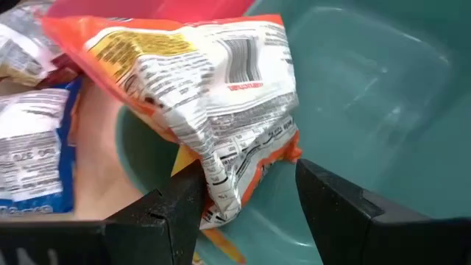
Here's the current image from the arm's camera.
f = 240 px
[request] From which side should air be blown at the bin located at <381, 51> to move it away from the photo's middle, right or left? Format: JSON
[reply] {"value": "left"}
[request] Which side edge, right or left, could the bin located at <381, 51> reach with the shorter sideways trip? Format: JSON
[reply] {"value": "right"}
